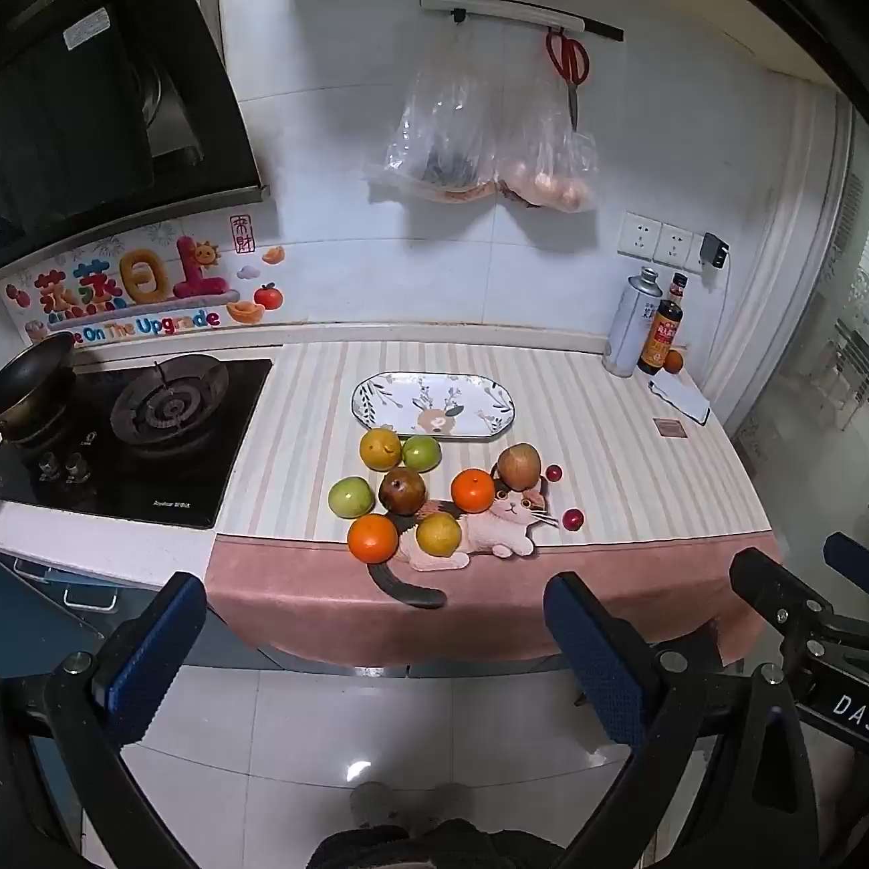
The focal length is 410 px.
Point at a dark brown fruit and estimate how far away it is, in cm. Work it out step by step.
Location: (402, 490)
Endpoints: (386, 508), (420, 474)
Size in pixels = sqrt((420 - 386)^2 + (508 - 474)^2) = 48 px
Physical size: about 6.5 cm
Distance = focal length * physical size / size in pixels = 410 * 6.5 / 48 = 55.5 cm
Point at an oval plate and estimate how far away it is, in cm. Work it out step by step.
Location: (433, 405)
Endpoints: (349, 401), (517, 410)
Size in pixels = sqrt((517 - 349)^2 + (410 - 401)^2) = 168 px
Physical size: about 29.0 cm
Distance = focal length * physical size / size in pixels = 410 * 29.0 / 168 = 70.8 cm
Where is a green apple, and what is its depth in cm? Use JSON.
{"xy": [422, 453], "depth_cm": 59.4}
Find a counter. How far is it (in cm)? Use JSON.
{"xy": [605, 428], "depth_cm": 67.4}
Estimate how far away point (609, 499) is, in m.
0.575
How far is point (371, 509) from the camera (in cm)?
58.6
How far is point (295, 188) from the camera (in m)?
0.611
